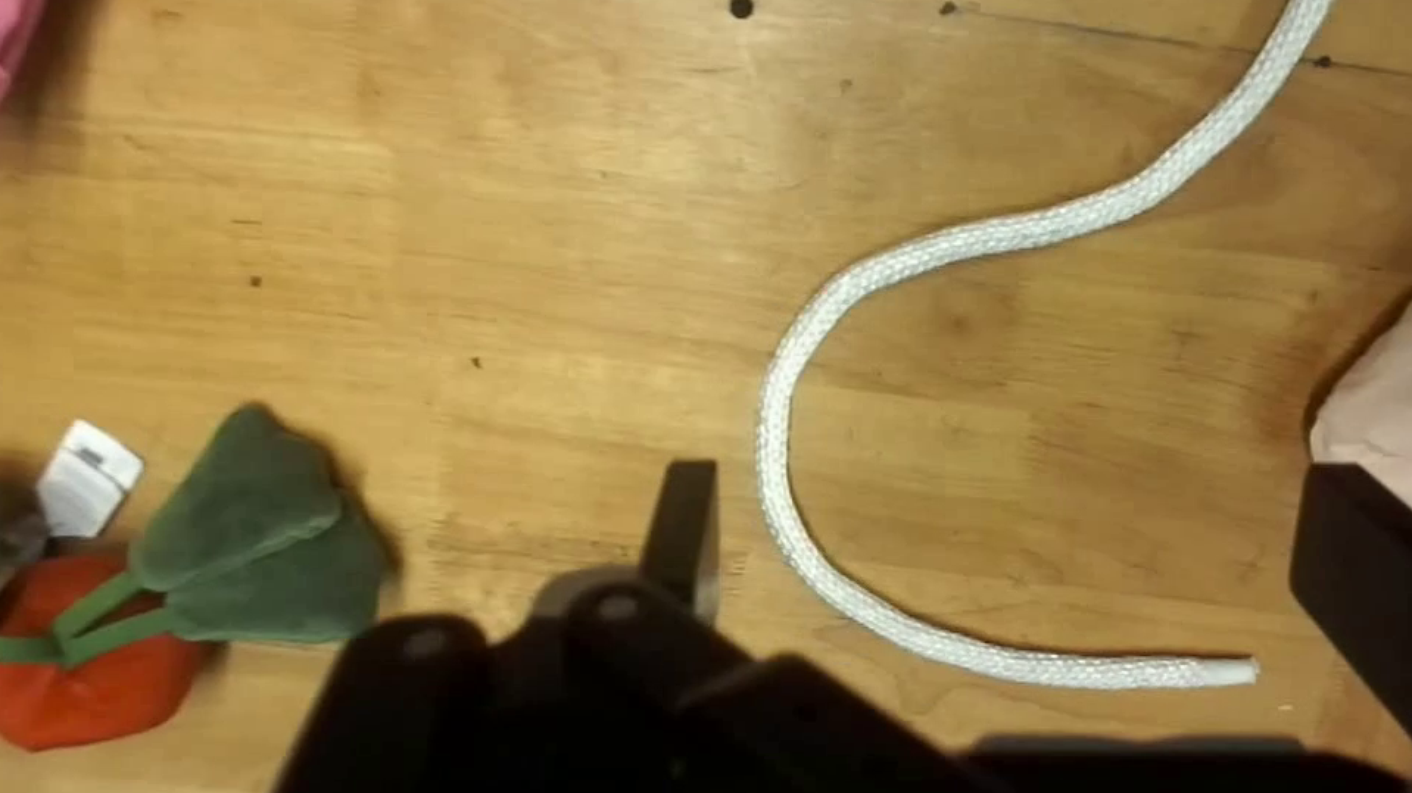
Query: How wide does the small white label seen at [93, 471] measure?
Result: 1.3 inches
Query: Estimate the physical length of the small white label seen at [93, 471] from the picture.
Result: 2.0 inches
